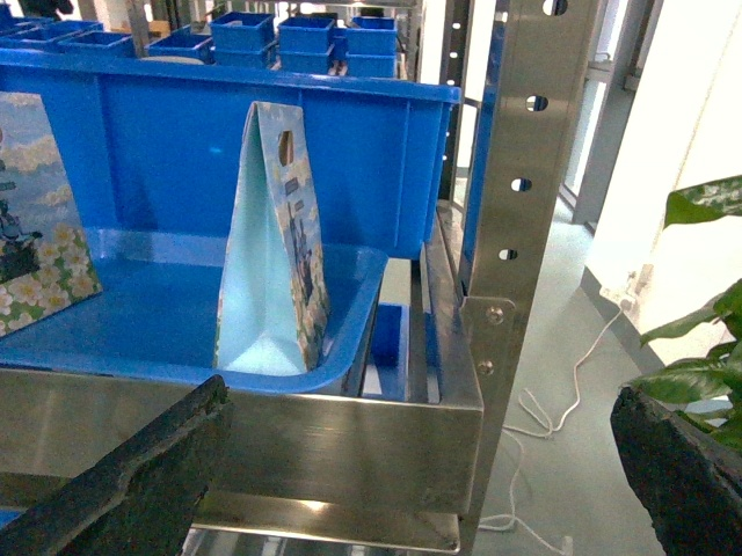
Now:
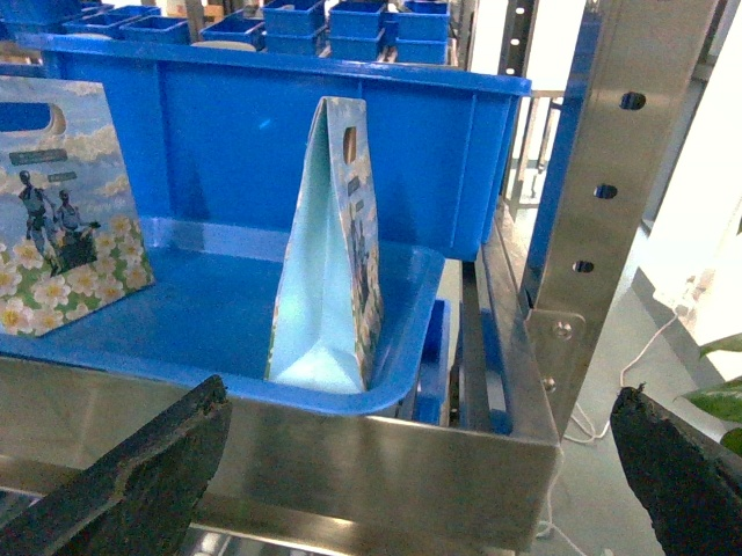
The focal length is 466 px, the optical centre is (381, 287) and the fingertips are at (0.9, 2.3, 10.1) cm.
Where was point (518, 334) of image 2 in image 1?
[454, 320]
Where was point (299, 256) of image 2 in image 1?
[240, 251]
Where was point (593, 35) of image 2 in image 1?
[499, 46]
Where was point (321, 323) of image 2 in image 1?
[265, 316]
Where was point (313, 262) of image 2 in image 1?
[254, 257]
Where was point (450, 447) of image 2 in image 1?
[385, 419]
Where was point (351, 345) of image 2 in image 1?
[294, 333]
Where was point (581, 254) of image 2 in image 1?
[505, 243]
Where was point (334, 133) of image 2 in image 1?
[267, 135]
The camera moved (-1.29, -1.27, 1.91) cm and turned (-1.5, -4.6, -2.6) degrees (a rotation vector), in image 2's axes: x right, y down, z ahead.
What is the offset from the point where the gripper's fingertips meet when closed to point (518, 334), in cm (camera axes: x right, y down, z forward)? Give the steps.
In image 1: (454, 320)
Lens distortion: small
Without the rotation = (454, 320) rotated by (1.5, 4.6, 2.6) degrees = (491, 312)
Shift in x = 491 - 518 = -27 px
Pixels from centre = 491 - 381 = 110 px
Depth = (focal length × move right - pixels from centre × move ahead) / shift = (466 × (-1.29) - 110 × 1.91) / (-27) = (-601.14 - 210.1) / (-27) = -811.24 / (-27) = 30.0 cm
Right of the camera = (x - centre x) × depth / focal length = (518 - 381) × 30.0 / 466 = 8.8 cm
Down from the camera = (y - centre y) × depth / focal length = (334 - 287) × 30.0 / 466 = 3.0 cm
From the fingertips = (right, down, depth) - fingertips = (8.8, 3.0, 30.0) - (0.9, 2.3, 10.1) = (7.9, 0.7, 19.9) cm
Between the fingers? no
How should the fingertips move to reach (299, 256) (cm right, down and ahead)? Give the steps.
In image 1: (240, 251)
Lens distortion: small
Without the rotation = (240, 251) rotated by (1.5, 4.6, 2.6) degrees = (282, 234)
Shift in y = 234 - 256 = -22 px
Pixels from centre = 234 - 287 = -53 px
Depth = (focal length × move down - pixels from centre × move ahead) / shift = (466 × (-1.27) - (-53) × 1.91) / (-22) = (-591.82 - (-101.23)) / (-22) = -490.59 / (-22) = 22.3 cm
Right of the camera = (x - centre x) × depth / focal length = (299 - 381) × 22.3 / 466 = -3.9 cm
Down from the camera = (y - centre y) × depth / focal length = (256 - 287) × 22.3 / 466 = -1.5 cm
From the fingertips = (right, down, depth) - fingertips = (-3.9, -1.5, 22.3) - (0.9, 2.3, 10.1) = (-4.8, -3.8, 12.2) cm
Between the fingers? no
